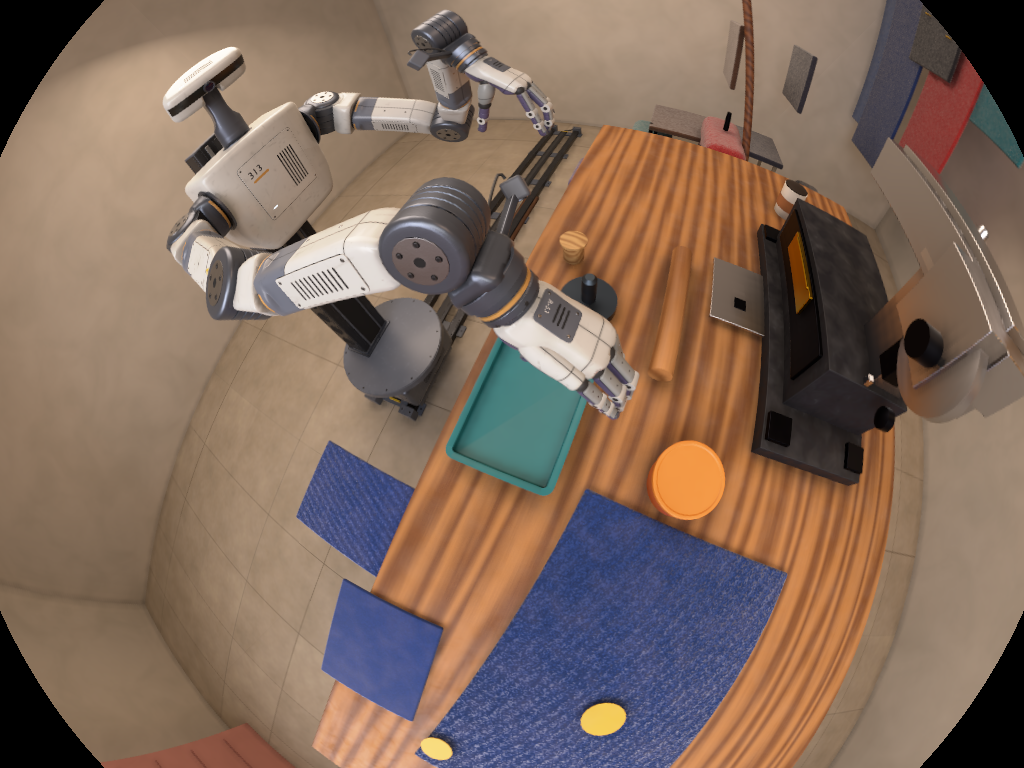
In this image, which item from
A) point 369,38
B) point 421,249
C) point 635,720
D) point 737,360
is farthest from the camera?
point 369,38

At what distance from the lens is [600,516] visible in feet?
1.52

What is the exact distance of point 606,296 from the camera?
0.60 m

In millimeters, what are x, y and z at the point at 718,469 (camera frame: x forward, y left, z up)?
(414, -298, -123)

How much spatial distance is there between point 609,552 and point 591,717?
28.3 cm

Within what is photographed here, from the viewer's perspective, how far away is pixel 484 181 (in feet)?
6.81

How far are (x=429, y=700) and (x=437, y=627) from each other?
0.16m

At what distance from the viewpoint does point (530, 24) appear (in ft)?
5.03

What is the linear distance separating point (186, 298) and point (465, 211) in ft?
8.30

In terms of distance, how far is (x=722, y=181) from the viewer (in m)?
0.74

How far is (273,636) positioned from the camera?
1.07 m

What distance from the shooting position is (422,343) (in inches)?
50.07

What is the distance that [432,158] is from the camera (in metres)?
2.36

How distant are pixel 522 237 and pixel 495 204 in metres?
0.34

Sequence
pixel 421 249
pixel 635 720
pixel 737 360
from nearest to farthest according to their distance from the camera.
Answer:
pixel 421 249
pixel 635 720
pixel 737 360

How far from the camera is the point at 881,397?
290 mm

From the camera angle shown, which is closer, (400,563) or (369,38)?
(400,563)

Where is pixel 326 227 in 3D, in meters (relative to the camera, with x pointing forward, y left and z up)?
(2.200, 1.471, 1.241)

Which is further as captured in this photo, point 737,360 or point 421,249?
point 737,360

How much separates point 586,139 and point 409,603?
118.46 inches

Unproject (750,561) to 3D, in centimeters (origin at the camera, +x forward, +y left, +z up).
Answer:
(38.8, -37.7, -28.0)

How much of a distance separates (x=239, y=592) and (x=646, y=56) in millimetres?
4366

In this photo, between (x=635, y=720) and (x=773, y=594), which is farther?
(x=773, y=594)
